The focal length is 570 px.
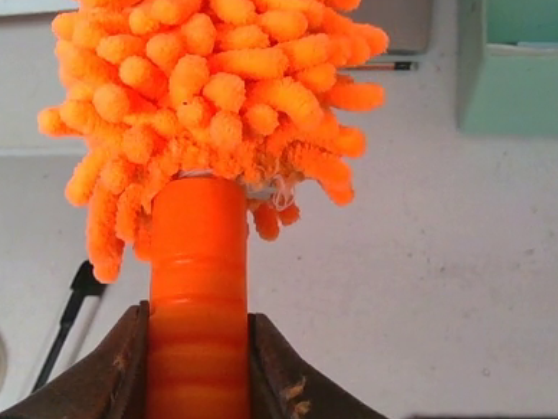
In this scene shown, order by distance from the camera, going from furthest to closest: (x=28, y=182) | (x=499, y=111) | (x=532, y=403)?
1. (x=28, y=182)
2. (x=499, y=111)
3. (x=532, y=403)

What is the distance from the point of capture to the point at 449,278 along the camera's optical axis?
0.431 m

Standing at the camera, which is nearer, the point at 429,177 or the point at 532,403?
the point at 532,403

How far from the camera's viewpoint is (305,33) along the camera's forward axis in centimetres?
13.7

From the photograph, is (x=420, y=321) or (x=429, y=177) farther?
(x=429, y=177)

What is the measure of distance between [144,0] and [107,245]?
6.0cm

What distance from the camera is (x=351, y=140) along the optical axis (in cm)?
14.4

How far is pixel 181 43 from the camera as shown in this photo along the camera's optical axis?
0.426 ft

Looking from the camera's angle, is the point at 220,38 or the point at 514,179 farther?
the point at 514,179

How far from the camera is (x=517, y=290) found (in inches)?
16.66

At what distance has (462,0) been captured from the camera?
0.508 metres

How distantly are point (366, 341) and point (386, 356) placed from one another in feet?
0.056

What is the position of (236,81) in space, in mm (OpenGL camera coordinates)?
(-10, 28, -127)

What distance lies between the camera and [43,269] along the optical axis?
0.463 m

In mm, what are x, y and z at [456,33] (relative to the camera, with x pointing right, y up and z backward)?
(152, 151, -529)

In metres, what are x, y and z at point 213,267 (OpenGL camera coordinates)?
(-0.015, -0.013, -0.126)

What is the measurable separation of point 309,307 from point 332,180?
0.967 ft

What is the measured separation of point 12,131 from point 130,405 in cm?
34.3

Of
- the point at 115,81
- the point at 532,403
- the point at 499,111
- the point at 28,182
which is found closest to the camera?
the point at 115,81

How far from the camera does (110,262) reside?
146 mm

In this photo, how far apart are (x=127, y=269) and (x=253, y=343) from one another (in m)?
0.358

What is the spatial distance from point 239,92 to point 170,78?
16 millimetres

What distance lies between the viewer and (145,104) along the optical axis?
131 millimetres
